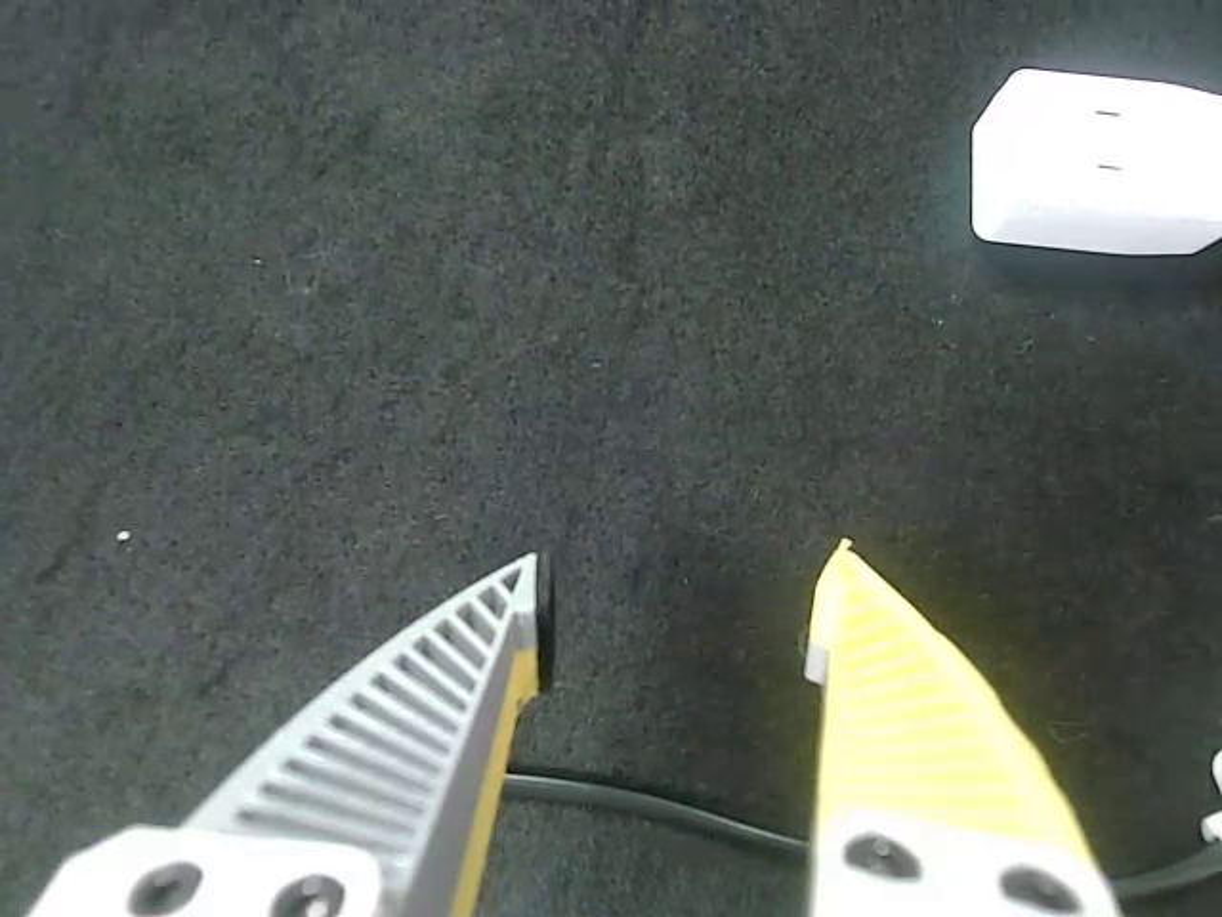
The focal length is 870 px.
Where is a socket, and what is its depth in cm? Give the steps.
Pixel: (1096, 163)
Edges: (1090, 254), (1106, 77)
Size in the image = sqrt((1106 - 1090)^2 + (254 - 77)^2) = 178 px
Actual size ≈ 3.4 cm
Distance from the camera = focal length * actual size / size in the image = 870 * 3.4 / 178 = 16.6 cm
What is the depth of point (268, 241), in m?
0.19
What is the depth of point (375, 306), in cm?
18.3
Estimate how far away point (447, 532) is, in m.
0.17
